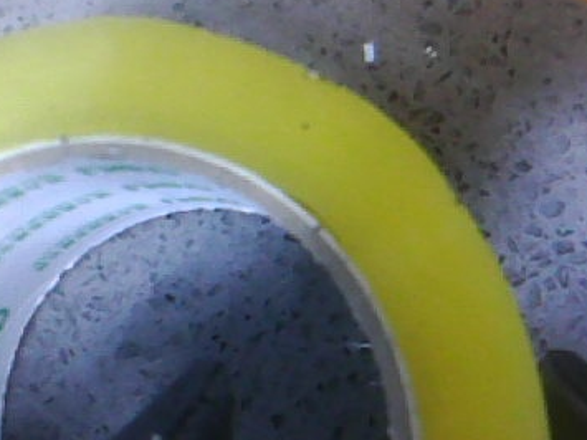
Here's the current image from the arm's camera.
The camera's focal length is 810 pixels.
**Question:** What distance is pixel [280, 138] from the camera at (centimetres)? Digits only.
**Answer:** 9.0

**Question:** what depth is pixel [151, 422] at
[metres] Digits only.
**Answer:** 0.090

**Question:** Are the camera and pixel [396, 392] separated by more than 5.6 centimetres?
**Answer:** yes

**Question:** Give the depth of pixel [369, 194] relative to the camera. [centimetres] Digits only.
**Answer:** 8.9

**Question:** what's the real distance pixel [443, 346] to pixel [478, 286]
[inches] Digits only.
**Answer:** 0.3

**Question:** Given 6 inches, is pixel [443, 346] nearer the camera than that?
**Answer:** yes

